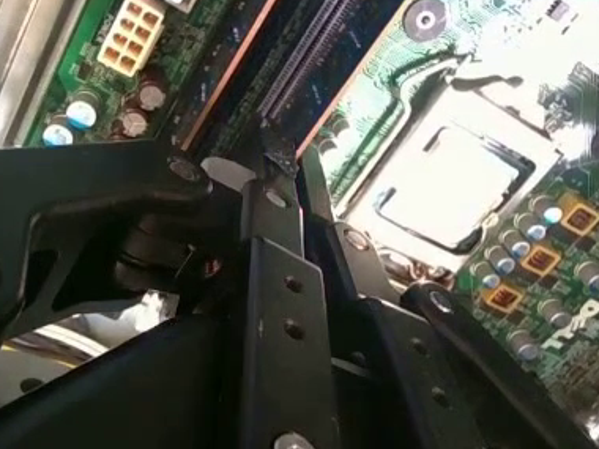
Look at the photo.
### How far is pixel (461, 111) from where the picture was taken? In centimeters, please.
Estimated at 18.2 centimeters.

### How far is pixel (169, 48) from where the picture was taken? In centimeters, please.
Estimated at 15.7 centimeters.

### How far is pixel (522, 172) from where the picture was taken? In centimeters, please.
Estimated at 19.5 centimeters.

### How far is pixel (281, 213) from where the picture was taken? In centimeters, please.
Estimated at 11.9 centimeters.

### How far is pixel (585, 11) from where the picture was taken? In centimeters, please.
Estimated at 17.5 centimeters.

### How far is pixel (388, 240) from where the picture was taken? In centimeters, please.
Estimated at 20.3 centimeters.

